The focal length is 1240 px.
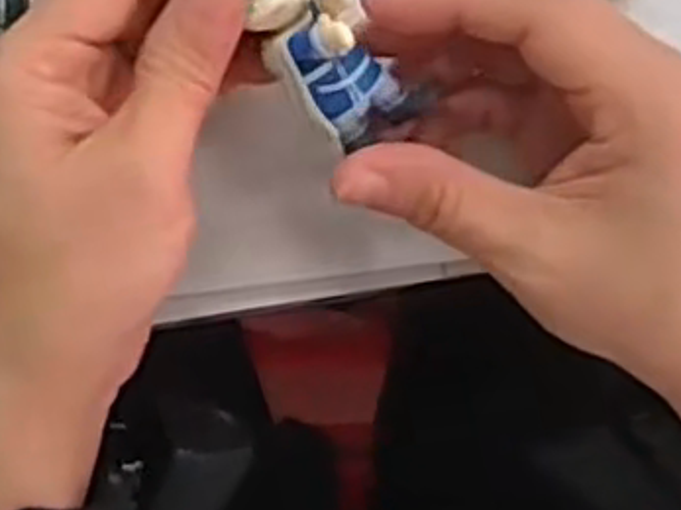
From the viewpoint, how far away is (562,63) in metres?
0.289

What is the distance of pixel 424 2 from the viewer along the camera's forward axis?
11.53 inches

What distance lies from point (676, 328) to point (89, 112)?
0.151m

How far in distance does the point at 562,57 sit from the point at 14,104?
124mm

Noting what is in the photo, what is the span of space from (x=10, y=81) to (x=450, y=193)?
10.5 centimetres

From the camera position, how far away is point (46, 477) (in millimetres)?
295

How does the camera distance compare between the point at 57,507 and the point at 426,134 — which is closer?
the point at 57,507

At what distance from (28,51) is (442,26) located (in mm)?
95

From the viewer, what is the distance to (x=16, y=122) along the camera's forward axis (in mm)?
276

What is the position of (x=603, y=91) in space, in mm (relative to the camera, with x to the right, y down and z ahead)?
(60, -37, 289)

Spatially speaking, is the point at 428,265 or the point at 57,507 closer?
the point at 57,507

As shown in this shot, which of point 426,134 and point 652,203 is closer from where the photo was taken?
point 652,203

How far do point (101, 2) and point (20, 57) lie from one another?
23 millimetres

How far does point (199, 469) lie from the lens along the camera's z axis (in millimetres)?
339

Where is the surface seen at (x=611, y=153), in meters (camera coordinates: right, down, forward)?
(0.063, -0.024, 0.295)

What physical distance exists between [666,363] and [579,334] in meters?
0.023

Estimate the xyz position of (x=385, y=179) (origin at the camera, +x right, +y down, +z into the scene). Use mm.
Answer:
(11, -18, 298)

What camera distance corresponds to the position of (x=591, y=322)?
0.308 metres

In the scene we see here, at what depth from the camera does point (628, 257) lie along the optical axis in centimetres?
29.9

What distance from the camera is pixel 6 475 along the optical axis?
28.8cm

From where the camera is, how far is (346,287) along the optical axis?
1.140 feet
